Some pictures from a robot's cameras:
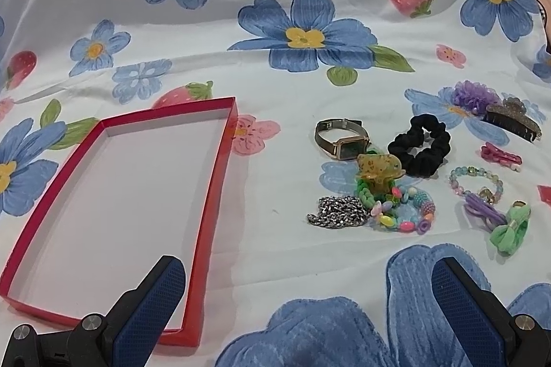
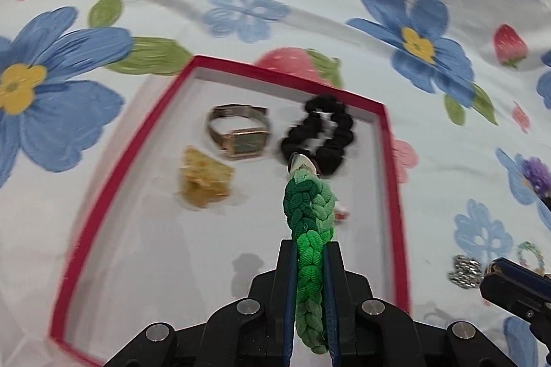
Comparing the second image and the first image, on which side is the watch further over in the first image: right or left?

right

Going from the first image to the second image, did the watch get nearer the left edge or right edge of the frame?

left edge

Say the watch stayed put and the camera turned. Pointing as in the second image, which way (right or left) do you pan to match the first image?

left

